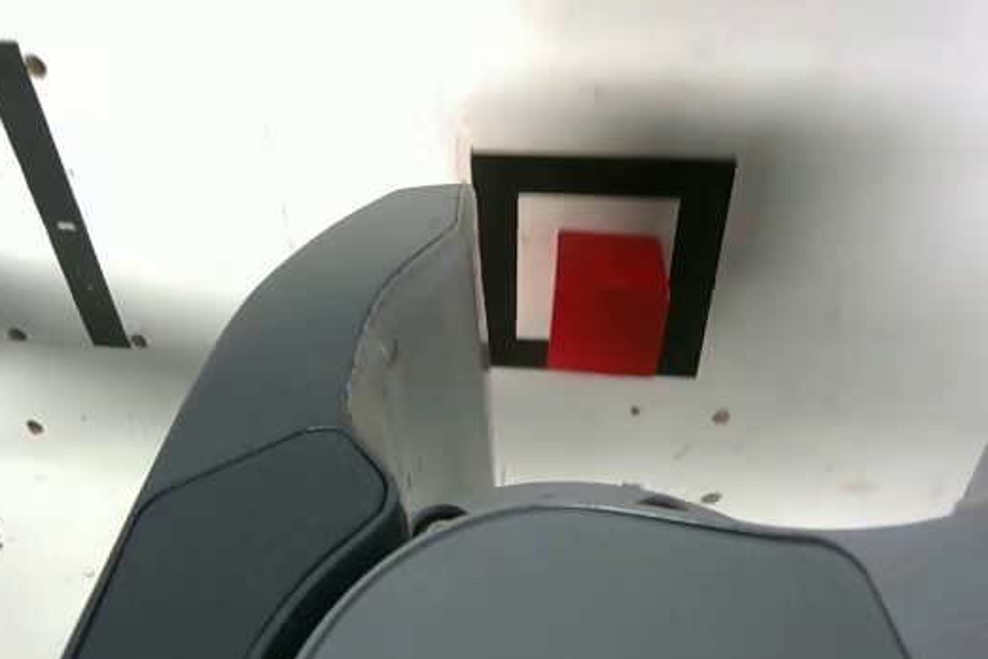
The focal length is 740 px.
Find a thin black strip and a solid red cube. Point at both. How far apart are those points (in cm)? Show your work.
Thin black strip: at (0, 59), depth: about 28.2 cm
Solid red cube: at (614, 292), depth: about 25.7 cm
Difference in the image plane: about 24.7 cm
Depth difference = 28.2 - 25.7 = 2.5 cm
Distance = sqrt(difference in the image plane^2 + depth difference^2) = sqrt(24.7^2 + 2.5^2) = 24.8 cm
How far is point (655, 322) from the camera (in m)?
0.260
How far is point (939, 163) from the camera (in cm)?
25.9
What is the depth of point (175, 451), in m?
0.075
